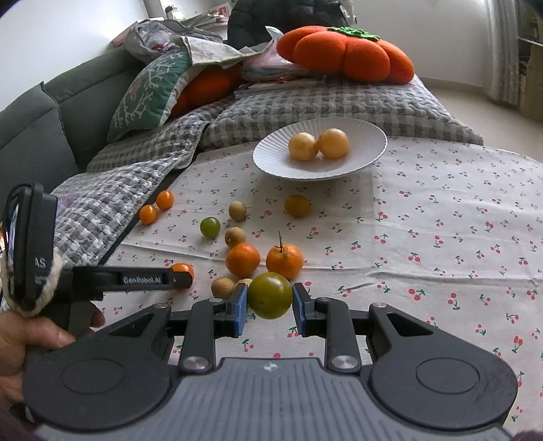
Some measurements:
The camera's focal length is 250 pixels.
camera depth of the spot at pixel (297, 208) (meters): 0.313
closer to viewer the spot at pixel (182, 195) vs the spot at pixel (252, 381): spot at pixel (252, 381)
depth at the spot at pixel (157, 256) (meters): 0.338
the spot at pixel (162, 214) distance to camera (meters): 0.417
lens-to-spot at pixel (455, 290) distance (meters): 0.194
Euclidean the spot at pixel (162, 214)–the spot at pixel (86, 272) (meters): 0.289
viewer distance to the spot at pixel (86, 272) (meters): 0.140
